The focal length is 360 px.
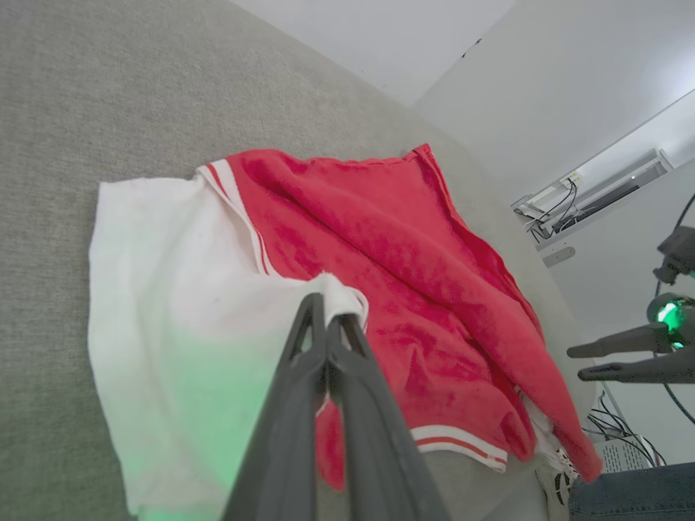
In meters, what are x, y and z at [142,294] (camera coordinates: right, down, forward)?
(-0.079, 0.013, 0.132)

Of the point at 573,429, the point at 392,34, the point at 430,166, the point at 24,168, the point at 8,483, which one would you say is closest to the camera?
the point at 8,483

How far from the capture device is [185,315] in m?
0.132

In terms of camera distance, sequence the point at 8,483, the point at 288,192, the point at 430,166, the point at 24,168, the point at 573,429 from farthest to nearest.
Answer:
the point at 430,166, the point at 573,429, the point at 288,192, the point at 24,168, the point at 8,483

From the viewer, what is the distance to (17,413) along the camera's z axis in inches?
4.17

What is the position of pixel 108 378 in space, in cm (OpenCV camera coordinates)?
(-8.4, 4.1, 12.0)

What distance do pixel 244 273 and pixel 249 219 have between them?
0.035m

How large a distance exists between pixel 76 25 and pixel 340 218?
0.596 ft

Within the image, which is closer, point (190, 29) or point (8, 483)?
point (8, 483)

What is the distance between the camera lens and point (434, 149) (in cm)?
43.0

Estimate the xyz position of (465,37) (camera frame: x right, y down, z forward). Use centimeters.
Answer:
(22.0, -41.4, 65.8)

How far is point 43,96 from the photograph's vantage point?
0.485ft

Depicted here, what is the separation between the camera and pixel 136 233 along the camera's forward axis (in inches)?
5.51

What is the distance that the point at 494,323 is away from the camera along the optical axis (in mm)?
266

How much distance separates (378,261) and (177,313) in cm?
13.6

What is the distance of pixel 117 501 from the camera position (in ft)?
0.383

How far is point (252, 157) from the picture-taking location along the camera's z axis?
0.636 feet

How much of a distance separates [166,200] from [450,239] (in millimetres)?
257

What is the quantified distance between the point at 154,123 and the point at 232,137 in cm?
4.5

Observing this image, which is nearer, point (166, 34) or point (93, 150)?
point (93, 150)

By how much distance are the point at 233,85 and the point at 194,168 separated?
8.9 centimetres

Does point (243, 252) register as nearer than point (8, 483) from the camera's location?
No

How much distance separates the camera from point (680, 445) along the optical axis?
102.7 centimetres
